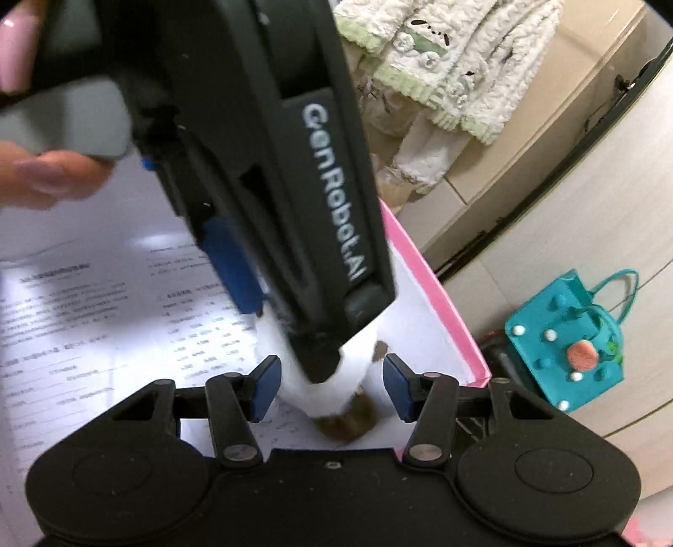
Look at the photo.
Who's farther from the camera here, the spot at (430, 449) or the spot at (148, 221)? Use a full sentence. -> Looking at the spot at (430, 449) and the spot at (148, 221), the one further back is the spot at (148, 221).
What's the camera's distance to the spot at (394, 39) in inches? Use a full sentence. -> The scene depth at the spot at (394, 39) is 19.3 in.
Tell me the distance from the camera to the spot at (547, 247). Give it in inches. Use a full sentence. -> The spot at (547, 247) lies at roughly 26.1 in from the camera.
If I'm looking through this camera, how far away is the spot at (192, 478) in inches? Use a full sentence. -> The z-distance from the camera to the spot at (192, 478) is 1.9 in.
